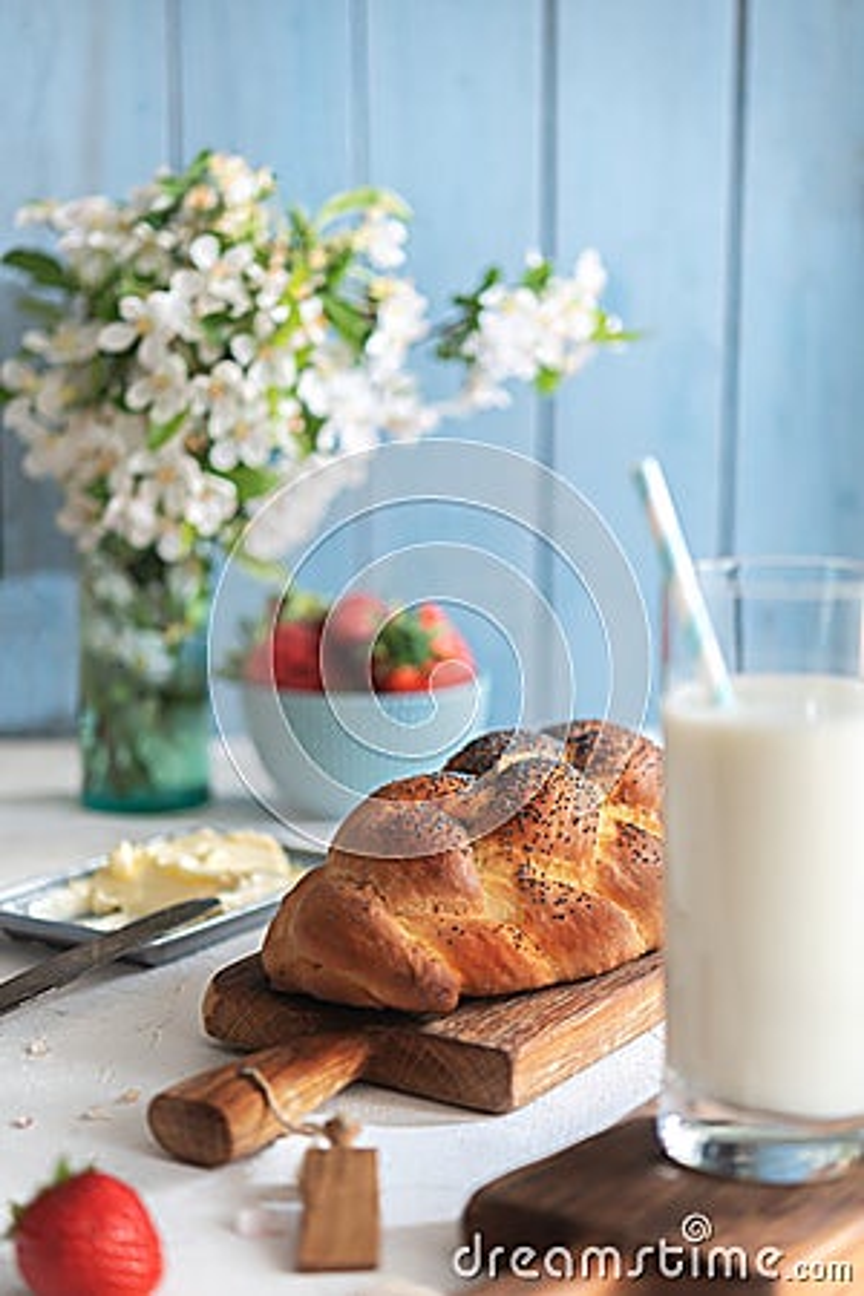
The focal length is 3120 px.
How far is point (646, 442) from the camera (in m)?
2.29
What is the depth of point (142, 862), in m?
1.70
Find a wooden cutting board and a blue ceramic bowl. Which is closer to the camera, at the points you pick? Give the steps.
Wooden cutting board: at (390, 1052), depth ≈ 142.5 cm
Blue ceramic bowl: at (355, 738), depth ≈ 160.6 cm
Depths: 142.5 < 160.6
Answer: wooden cutting board
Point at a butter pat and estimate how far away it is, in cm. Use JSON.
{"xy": [185, 874], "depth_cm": 168.9}
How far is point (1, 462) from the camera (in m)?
2.16
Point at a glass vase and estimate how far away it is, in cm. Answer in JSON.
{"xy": [142, 681], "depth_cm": 195.2}
